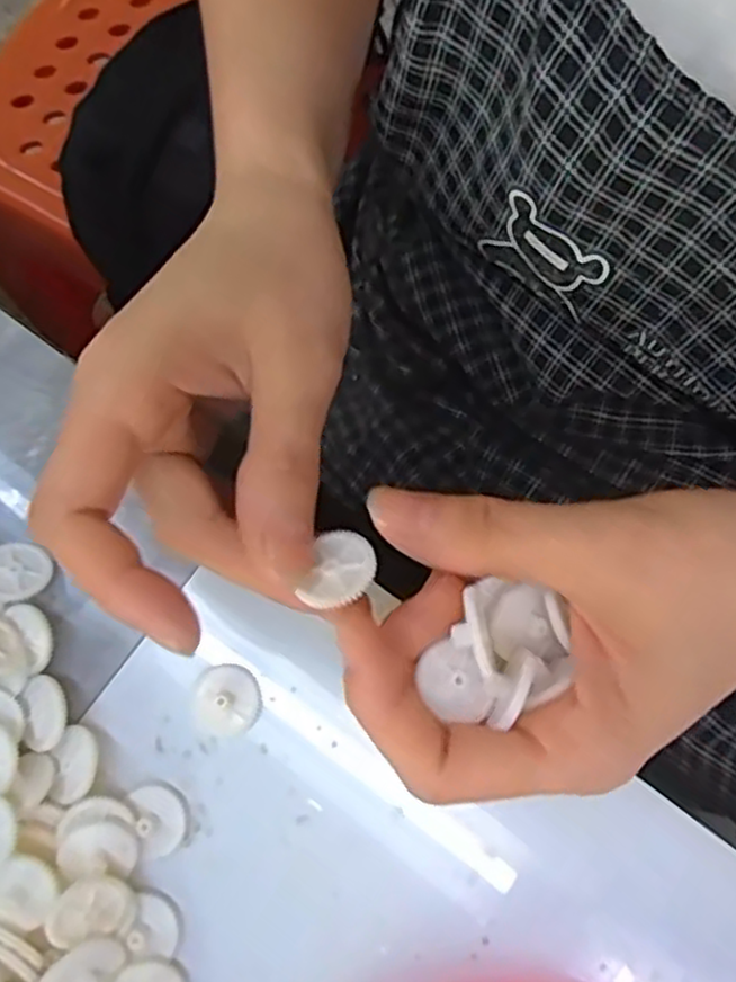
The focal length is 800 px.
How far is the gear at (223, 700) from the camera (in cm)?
24.7
